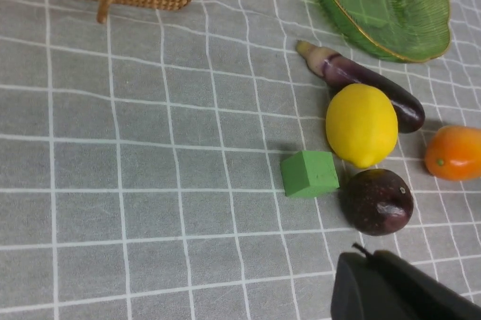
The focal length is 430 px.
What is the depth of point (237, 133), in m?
0.399
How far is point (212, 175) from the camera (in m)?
0.371
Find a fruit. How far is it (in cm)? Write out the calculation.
Pixel: (361, 123)
Edges: (343, 89), (379, 161)
Apparent size = sqrt((379 - 343)^2 + (161 - 89)^2) = 80 px
Real size ≈ 7.9 cm
Depth = focal length * real size / apparent size = 430 * 7.9 / 80 = 42.5 cm
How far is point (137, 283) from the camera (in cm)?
31.1
